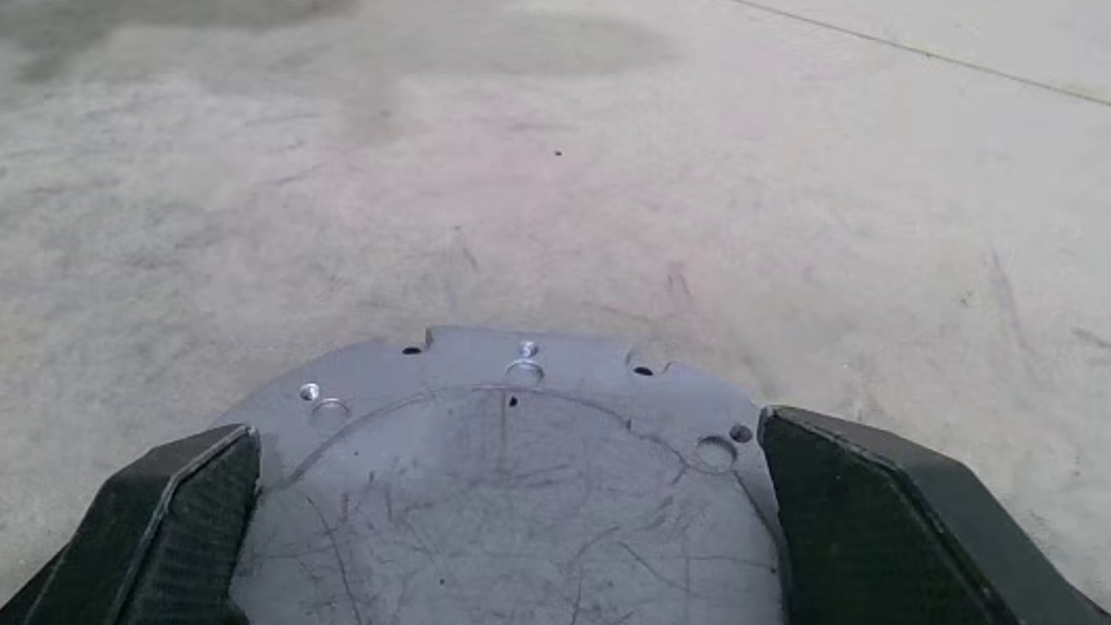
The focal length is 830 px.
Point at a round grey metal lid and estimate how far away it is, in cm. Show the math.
Position in the image: (510, 594)
Endpoints: (244, 610), (778, 591)
Span in pixels = √((778 − 244)² + (610 − 591)²) = 534 px
Physical span ≈ 5.9 cm
Depth = focal length × physical span ÷ span in pixels = 830 × 5.9 ÷ 534 = 9.2 cm
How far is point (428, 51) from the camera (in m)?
0.251
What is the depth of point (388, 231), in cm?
19.2
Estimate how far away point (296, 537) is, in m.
0.097
